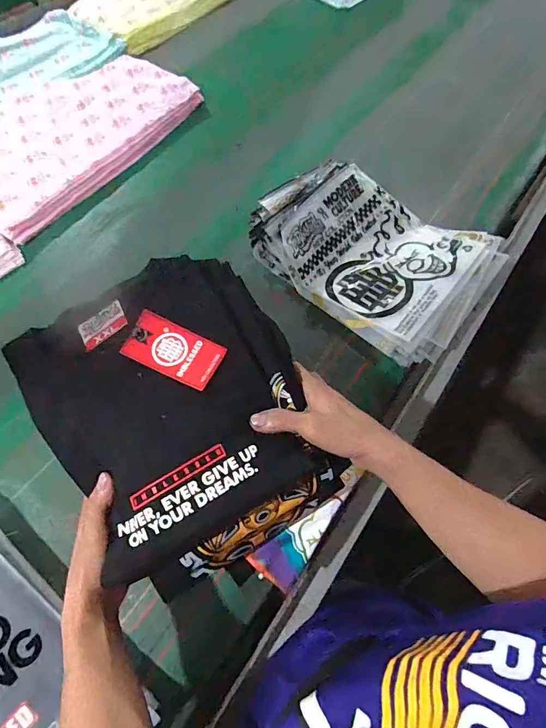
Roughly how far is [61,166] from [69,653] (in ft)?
2.58

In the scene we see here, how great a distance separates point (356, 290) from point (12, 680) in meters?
0.67

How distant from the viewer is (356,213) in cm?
77.8

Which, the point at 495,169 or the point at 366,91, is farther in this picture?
the point at 366,91

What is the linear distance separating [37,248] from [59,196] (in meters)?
0.11

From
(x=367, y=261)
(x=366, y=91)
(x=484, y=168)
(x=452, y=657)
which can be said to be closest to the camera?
(x=452, y=657)

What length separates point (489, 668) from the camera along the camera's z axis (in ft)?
0.81

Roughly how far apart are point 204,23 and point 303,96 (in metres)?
0.38

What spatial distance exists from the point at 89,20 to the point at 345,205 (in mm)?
859

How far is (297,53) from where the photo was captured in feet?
3.48

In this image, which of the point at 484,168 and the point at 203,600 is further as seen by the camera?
the point at 484,168

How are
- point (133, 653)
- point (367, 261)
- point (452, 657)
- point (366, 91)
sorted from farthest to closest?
point (366, 91) > point (367, 261) > point (133, 653) > point (452, 657)

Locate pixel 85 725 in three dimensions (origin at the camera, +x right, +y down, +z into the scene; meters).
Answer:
(-0.149, 0.288, 0.333)

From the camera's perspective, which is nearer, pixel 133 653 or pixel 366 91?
pixel 133 653

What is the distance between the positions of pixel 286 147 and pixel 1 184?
22.85 inches

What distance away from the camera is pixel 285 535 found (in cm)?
46.9

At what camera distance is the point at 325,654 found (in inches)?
16.47

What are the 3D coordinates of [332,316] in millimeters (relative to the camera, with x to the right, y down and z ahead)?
(98, -78, 693)

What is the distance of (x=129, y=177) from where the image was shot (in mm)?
804

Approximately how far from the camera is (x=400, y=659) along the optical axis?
30.9cm

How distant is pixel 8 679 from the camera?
429 mm

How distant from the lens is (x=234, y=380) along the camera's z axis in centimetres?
39.3

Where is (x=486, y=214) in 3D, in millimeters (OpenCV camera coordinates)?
(440, -308, 857)
